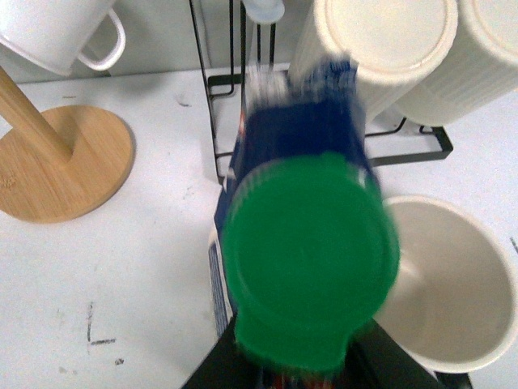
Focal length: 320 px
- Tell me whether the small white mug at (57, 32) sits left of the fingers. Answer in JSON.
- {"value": true}
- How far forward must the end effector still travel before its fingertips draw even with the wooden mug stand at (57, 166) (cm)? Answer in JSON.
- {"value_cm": 18.3}
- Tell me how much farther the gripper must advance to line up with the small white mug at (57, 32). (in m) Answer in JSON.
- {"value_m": 0.140}
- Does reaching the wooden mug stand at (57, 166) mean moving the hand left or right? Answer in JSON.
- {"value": "left"}
